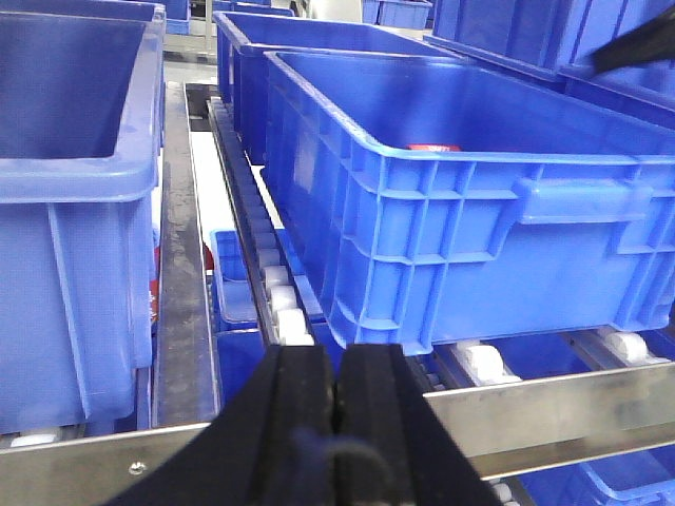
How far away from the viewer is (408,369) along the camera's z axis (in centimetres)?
10.3

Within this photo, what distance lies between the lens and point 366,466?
0.077 meters

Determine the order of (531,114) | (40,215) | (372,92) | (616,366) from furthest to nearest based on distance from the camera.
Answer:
(372,92) > (531,114) > (616,366) > (40,215)

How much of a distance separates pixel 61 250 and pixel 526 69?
770 millimetres

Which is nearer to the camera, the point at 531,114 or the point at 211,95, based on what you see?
the point at 531,114

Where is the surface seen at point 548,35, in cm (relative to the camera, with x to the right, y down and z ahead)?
(33.6, -29.0, 79.4)

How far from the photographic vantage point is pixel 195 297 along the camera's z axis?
0.422 metres

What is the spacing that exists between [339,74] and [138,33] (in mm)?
251

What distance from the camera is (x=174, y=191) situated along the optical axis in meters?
0.582

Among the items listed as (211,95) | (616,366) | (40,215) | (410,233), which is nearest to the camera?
(40,215)

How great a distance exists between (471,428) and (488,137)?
45.8 cm

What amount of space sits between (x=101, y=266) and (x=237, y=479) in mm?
220

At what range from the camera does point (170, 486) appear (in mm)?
67

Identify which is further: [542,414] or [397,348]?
[542,414]

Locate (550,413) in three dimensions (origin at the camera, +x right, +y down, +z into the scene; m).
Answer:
(0.157, 0.129, 0.370)

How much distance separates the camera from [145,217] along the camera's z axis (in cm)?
27.6

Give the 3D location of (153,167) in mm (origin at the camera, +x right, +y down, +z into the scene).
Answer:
(-82, -30, 253)

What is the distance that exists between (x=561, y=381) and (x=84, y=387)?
1.029 feet

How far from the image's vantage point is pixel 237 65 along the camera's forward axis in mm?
750

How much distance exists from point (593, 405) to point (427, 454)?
1.173 ft

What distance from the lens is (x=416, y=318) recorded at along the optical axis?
15.27 inches

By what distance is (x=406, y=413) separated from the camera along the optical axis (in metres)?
0.088

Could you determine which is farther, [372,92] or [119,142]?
[372,92]
